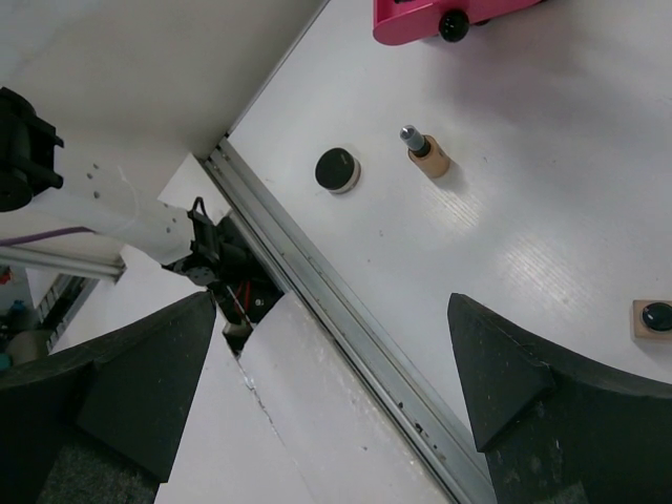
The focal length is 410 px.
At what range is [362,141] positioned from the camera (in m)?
0.607

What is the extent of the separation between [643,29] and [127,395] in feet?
1.888

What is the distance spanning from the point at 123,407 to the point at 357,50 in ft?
2.190

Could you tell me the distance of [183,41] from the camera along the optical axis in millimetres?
674

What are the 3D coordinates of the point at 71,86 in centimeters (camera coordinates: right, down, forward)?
(-42.1, -25.0, 62.7)

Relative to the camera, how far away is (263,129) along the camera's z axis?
0.733 metres

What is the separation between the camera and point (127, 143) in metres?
0.735

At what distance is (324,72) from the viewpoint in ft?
2.234

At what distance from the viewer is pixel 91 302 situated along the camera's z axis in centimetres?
89.5

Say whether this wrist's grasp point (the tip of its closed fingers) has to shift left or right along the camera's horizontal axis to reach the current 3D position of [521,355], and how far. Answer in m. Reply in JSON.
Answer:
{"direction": "right", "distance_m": 0.044}

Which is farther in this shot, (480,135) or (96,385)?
(480,135)

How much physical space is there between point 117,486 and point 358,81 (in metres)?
0.636

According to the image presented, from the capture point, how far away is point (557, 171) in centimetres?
45.4

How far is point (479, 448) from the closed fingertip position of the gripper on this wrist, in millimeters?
67

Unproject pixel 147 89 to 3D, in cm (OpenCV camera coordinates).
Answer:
(-33.5, -27.0, 69.2)

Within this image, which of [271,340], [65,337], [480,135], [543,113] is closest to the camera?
[543,113]

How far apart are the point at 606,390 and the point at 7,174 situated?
16.51 inches

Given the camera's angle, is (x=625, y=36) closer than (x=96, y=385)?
No

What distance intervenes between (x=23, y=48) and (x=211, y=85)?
524 mm

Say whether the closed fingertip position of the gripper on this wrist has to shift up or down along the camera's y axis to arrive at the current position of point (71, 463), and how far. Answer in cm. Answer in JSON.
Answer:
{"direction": "down", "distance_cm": 2.0}

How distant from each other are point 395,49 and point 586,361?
0.619 meters

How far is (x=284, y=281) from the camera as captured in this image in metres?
0.622

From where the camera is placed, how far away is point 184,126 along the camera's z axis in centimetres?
77.5

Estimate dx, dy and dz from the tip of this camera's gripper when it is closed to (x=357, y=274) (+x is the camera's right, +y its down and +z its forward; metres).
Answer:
(0.023, 0.016, 0.413)

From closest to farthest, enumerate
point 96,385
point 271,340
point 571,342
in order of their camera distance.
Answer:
point 96,385 → point 571,342 → point 271,340

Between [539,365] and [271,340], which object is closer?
[539,365]

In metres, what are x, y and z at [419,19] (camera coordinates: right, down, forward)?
(0.077, -0.239, 0.426)
